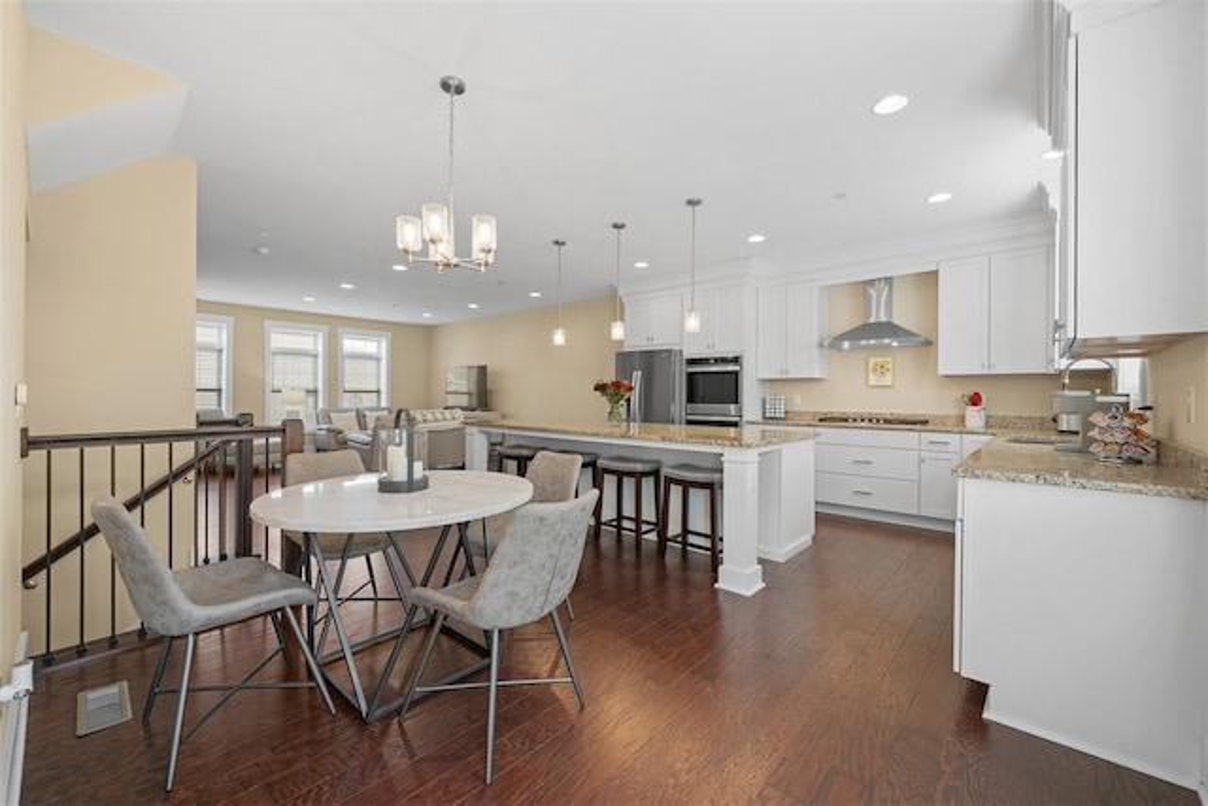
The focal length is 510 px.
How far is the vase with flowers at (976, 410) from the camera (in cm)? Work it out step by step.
Opposite edges: (975, 390), (974, 430)
Actual span ≈ 34.6 cm
Apparent span = sqrt((975 - 974)^2 + (430 - 390)^2) = 40 px
Depth = focal length * actual span / apparent span = 510 * 34.6 / 40 = 441.1 cm
